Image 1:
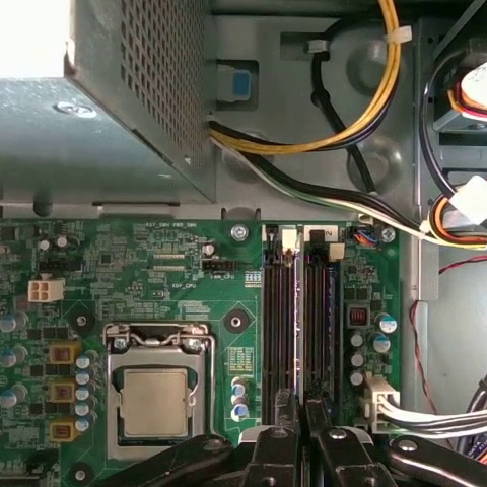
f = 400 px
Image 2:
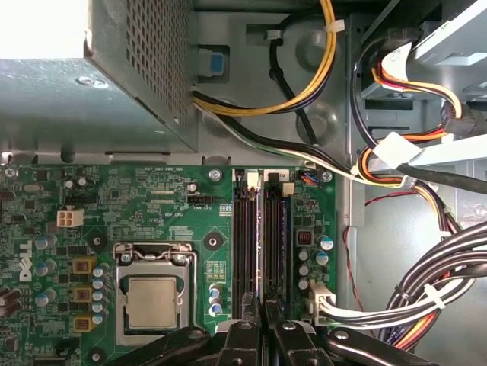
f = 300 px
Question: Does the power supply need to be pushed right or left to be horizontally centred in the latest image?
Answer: right

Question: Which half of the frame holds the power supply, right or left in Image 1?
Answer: left

